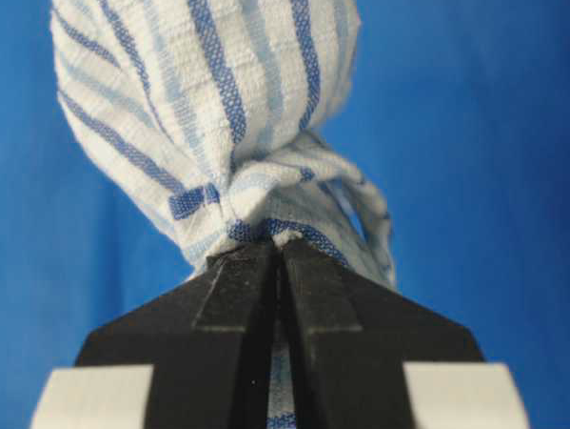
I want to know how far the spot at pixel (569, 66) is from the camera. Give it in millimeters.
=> 458 mm
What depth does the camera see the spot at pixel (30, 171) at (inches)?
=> 17.9 in
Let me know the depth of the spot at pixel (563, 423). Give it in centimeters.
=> 36.3 cm
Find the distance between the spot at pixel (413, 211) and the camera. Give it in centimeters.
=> 42.7 cm
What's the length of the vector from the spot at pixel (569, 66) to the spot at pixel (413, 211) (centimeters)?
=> 16.3 cm
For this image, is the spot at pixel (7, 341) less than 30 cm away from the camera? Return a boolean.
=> false
